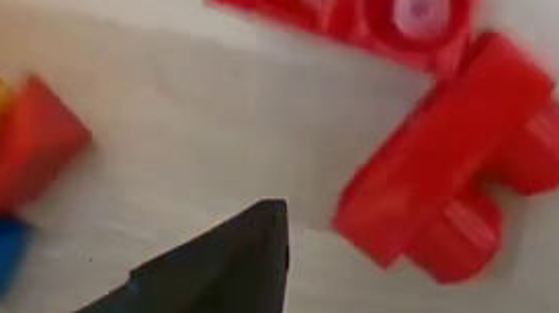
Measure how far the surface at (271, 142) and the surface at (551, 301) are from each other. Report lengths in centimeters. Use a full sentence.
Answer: The 3D distance between the surface at (271, 142) and the surface at (551, 301) comes to 10 centimeters.
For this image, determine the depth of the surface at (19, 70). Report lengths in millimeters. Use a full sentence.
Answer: The surface at (19, 70) sits 226 millimeters from the camera.
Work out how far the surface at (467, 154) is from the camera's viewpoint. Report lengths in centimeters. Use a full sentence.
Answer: From the lens, the surface at (467, 154) is about 16 centimeters away.
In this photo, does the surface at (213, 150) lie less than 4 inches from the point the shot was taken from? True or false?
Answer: false
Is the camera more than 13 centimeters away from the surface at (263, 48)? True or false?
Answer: true
